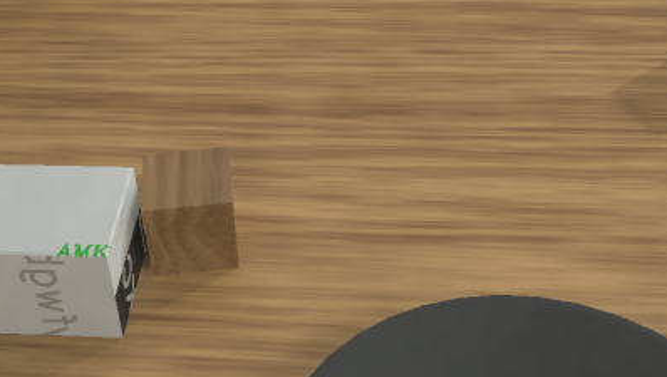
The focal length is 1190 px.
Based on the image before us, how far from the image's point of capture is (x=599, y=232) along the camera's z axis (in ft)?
1.423

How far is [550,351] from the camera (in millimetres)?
375

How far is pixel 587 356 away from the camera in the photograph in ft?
1.223

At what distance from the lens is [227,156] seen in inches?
16.61

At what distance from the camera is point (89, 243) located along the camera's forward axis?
376 millimetres

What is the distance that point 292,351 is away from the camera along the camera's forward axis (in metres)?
0.392

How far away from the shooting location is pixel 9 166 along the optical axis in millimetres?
407
